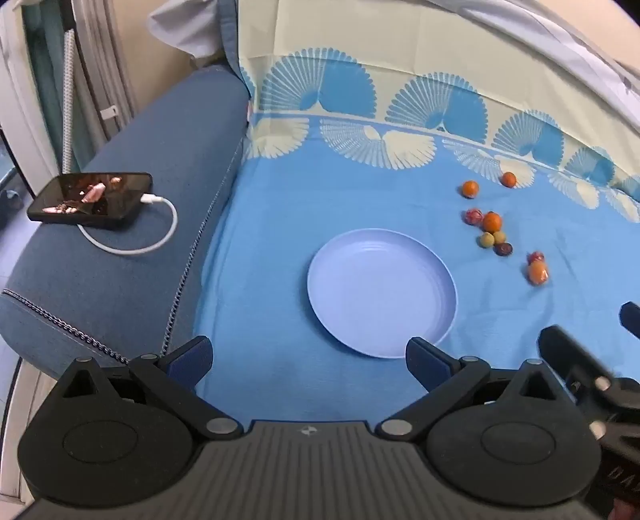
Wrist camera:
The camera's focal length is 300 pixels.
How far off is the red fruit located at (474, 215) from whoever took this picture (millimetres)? Roughly 464 mm.
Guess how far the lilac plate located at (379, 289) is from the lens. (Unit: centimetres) Close to 38.6 cm.
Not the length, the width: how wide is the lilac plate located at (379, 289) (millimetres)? Something like 199 mm.
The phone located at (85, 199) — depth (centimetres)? Somewhere near 24.0 cm.
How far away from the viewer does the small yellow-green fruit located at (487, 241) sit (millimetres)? Roughly 436 mm from the viewpoint.
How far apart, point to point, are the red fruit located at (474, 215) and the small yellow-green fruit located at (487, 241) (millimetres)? ~55 mm
